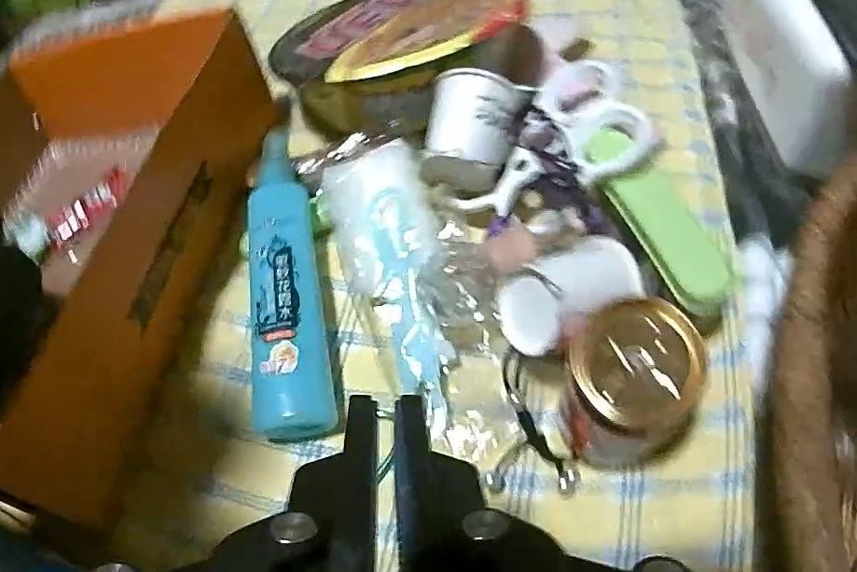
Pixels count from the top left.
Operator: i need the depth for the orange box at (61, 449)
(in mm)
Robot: 206 mm
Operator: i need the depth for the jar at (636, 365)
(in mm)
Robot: 184 mm
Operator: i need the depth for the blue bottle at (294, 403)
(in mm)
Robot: 241 mm
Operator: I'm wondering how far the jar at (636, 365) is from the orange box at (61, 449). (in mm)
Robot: 226 mm
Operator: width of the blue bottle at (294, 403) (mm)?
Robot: 34 mm
